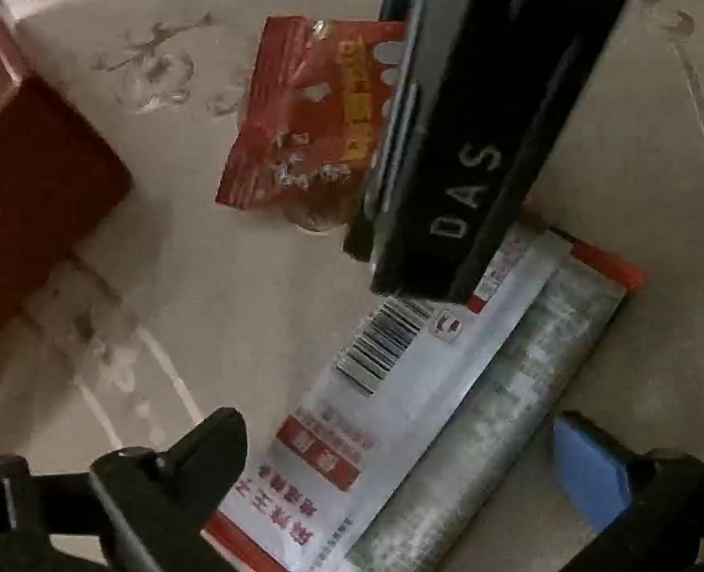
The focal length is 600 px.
lens-to-barcode at <383, 344> distance: 0.156 m
viewer distance to the surface at <288, 324>: 0.174 m
depth excess of the surface at <159, 58> over the surface at <582, 304>: 0.077 m
point-to-point distance the surface at <146, 383>–the barcode at <383, 344>: 0.079 m
the surface at <146, 383> depth (from camera): 0.179 m
the surface at <23, 410> depth from viewpoint: 0.187 m
more distant: the surface at <74, 258> or the surface at <112, 64>: the surface at <112, 64>
